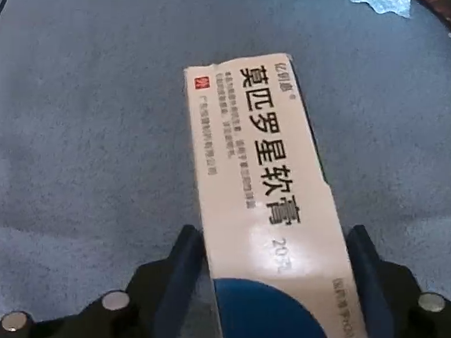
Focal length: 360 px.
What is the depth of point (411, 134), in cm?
15.0
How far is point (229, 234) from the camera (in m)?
0.103
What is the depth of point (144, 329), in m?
0.070
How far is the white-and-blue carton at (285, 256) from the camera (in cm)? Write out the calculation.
Actual span: about 4.1 cm
Endpoints: (208, 268), (346, 247)
Span in pixels = sqrt((346 - 208)^2 + (268 - 247)^2) = 140 px
Depth = focal length * actual span / span in pixels = 360 * 4.1 / 140 = 10.5 cm
